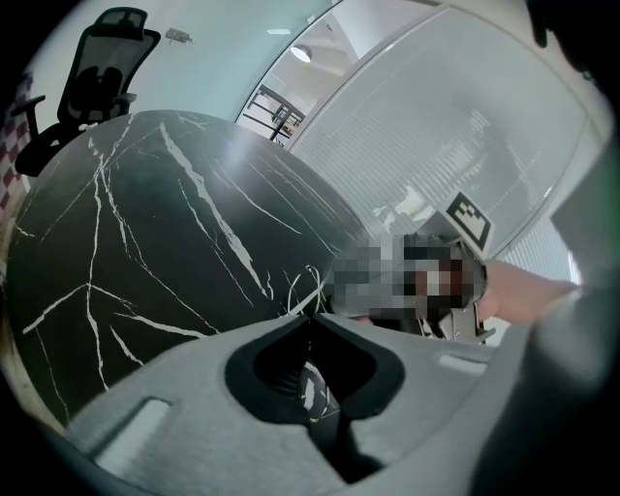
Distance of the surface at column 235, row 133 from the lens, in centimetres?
Approximately 34.4 centimetres.
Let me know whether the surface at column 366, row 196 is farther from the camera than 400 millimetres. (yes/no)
Yes.
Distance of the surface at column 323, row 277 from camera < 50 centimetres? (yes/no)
Yes.
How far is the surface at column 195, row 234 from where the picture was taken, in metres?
That's 0.122 metres.
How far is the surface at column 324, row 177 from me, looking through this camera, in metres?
Depth: 0.711 metres.
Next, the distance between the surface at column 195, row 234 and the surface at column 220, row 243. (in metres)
The distance is about 0.026 metres.
